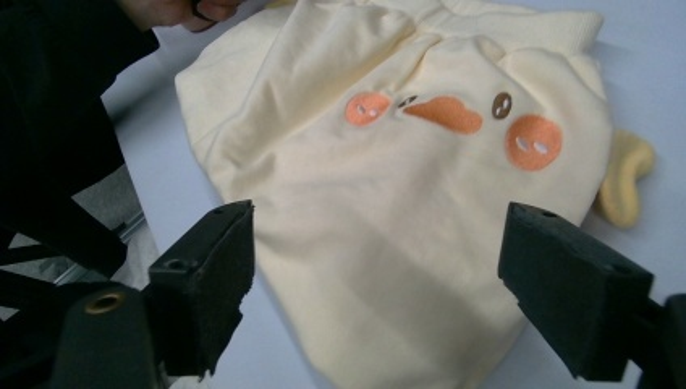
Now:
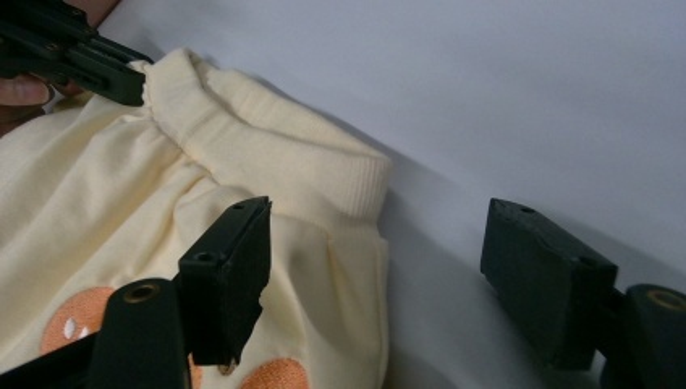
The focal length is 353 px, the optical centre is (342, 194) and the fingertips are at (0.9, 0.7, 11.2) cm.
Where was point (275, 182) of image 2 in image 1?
[511, 36]
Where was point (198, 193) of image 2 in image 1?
[445, 43]
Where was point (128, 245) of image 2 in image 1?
[392, 71]
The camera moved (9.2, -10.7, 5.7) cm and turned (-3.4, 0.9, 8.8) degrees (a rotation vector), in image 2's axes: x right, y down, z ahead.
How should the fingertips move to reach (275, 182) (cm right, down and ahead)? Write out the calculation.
Match in image 1: (511, 36)
Lens distortion: small
Without the rotation = (511, 36) rotated by (3.4, -0.9, -8.8) degrees = (481, -13)
Disparity in x = 481 − 275 = 206 px
Pixels from centre = 481 − 342 = 139 px
Depth = (focal length × move right − pixels from centre × move ahead) ÷ disparity = (353 × 9.2 − 139 × 5.7) ÷ 206 = (3247.6 − 792.3) ÷ 206 = 2455.3 ÷ 206 = 11.9 cm
Right of the camera = (x − centre x) × depth ÷ focal length = (275 − 342) × 11.9 ÷ 353 = -2.3 cm
Down from the camera = (y − centre y) × depth ÷ focal length = (182 − 194) × 11.9 ÷ 353 = -0.4 cm
From the fingertips = (right, down, depth) − fingertips = (-2.3, -0.4, 11.9) − (0.9, 0.7, 11.2) = (-3.2, -1.1, 0.7) cm
Is that point where the fingertips would close? maybe
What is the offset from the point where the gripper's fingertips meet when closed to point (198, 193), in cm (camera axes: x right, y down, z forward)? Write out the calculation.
Match in image 1: (445, 43)
Lens distortion: small
Without the rotation = (445, 43) rotated by (3.4, -0.9, -8.8) degrees = (415, 4)
Disparity in x = 415 − 198 = 217 px
Pixels from centre = 415 − 342 = 73 px
Depth = (focal length × move right − pixels from centre × move ahead) ÷ disparity = (353 × 9.2 − 73 × 5.7) ÷ 217 = (3247.6 − 416.1) ÷ 217 = 2831.5 ÷ 217 = 13.0 cm
Right of the camera = (x − centre x) × depth ÷ focal length = (198 − 342) × 13.0 ÷ 353 = -5.3 cm
Down from the camera = (y − centre y) × depth ÷ focal length = (193 − 194) × 13.0 ÷ 353 = 0.0 cm
From the fingertips = (right, down, depth) − fingertips = (-5.3, 0.0, 13.0) − (0.9, 0.7, 11.2) = (-6.2, -0.7, 1.8) cm
Is that point where the fingertips would close? no
